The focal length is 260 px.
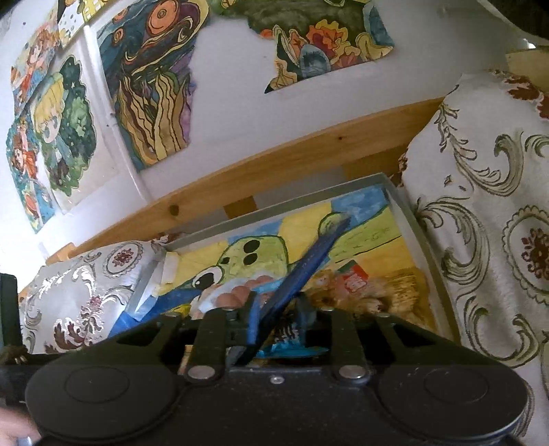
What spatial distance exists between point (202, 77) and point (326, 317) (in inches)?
17.00

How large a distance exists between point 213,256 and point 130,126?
31.5 cm

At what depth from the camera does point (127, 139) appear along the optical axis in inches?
16.39

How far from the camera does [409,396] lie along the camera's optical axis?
0.043 metres

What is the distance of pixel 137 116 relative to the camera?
0.398 meters

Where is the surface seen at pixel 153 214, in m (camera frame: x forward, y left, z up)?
(0.408, 0.215, 0.038)

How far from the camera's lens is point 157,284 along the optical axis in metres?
0.349

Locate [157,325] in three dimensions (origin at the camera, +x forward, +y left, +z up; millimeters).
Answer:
(79, 42, -31)

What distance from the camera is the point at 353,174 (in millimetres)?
348

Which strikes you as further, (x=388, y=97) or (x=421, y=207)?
(x=388, y=97)

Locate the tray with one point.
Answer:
(274,209)

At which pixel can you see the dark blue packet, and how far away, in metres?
(301, 271), 0.135 metres

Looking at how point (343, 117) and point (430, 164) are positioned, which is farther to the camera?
point (343, 117)

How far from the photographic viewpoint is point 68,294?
29.8cm

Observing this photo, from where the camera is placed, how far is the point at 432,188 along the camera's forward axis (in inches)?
8.23

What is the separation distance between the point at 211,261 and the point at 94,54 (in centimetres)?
52.4

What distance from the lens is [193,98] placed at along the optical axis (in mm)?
381

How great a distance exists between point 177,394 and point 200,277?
30.1cm

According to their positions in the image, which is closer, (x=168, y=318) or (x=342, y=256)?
(x=168, y=318)
